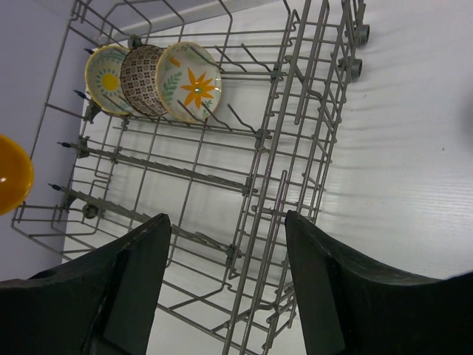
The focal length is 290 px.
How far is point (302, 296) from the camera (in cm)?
11.3
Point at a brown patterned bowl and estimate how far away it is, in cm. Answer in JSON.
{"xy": [140, 62], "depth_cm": 45.3}
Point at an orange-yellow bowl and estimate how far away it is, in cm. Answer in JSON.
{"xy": [17, 173], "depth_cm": 38.9}
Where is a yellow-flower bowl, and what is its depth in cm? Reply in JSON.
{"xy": [188, 72], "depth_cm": 49.1}
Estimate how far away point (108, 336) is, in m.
0.078
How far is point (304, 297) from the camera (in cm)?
10.8
